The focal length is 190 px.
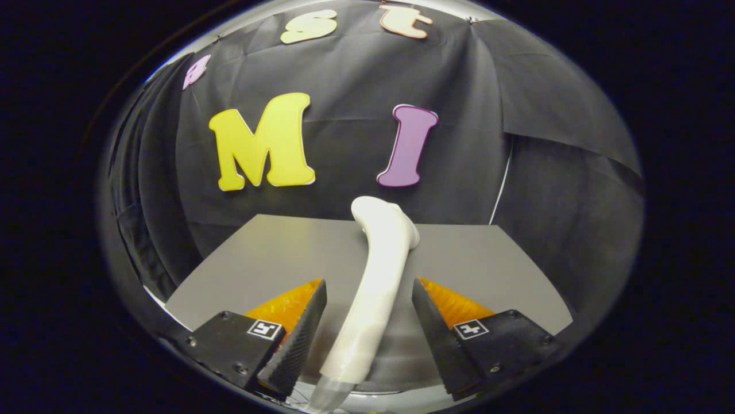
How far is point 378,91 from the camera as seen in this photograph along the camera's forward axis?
0.442 meters

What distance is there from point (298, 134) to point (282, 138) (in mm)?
52

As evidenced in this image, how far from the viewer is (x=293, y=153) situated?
49.5 centimetres

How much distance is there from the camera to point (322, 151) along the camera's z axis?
512 mm

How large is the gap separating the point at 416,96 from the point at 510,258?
55.1cm

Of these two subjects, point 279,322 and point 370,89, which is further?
point 370,89

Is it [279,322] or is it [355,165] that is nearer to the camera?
[279,322]

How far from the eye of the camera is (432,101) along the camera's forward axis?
1.532 ft

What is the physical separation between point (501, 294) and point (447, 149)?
21.44 inches

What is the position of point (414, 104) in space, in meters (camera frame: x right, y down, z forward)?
(0.130, -0.373, 0.473)

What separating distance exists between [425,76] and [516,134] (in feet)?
1.167

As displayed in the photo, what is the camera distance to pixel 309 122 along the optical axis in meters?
0.465

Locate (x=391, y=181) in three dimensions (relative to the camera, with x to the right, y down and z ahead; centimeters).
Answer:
(5.9, -10.6, 58.9)

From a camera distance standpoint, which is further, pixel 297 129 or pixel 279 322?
pixel 297 129

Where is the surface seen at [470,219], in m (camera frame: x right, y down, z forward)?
(0.359, 0.039, 0.614)

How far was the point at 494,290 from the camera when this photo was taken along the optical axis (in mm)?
142

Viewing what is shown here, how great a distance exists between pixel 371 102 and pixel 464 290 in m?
0.559

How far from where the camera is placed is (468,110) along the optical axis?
0.461m

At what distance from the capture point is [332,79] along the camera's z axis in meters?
0.405

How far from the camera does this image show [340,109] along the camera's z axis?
1.506 feet

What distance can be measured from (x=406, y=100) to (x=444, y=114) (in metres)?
0.133
